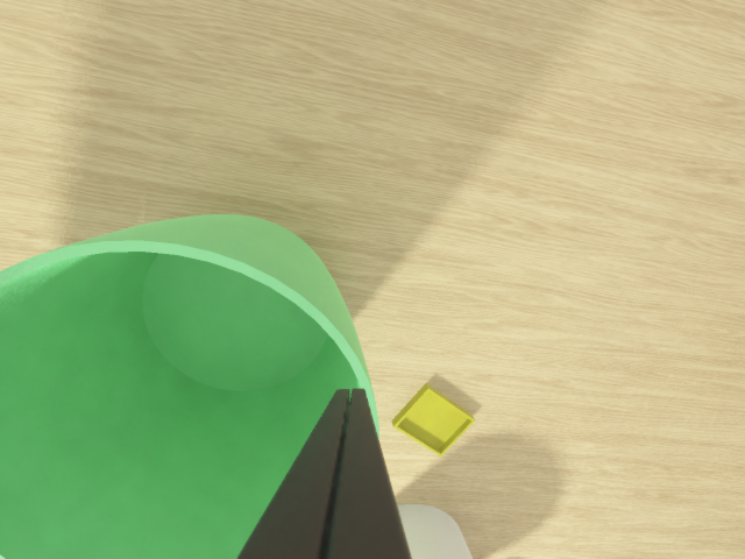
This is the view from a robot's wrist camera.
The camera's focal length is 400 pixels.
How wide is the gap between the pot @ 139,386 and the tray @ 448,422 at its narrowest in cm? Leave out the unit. 11.0
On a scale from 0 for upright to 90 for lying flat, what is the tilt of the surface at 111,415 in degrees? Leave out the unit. 6
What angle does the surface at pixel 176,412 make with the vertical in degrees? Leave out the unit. 8
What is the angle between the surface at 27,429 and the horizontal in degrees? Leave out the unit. 87
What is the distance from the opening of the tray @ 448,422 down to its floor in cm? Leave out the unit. 0.8
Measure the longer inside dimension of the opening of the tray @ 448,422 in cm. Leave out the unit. 6.7
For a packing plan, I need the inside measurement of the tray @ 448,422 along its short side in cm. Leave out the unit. 5.4
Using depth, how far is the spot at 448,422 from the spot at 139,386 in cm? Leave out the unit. 31.8
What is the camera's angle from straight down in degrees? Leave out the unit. 19
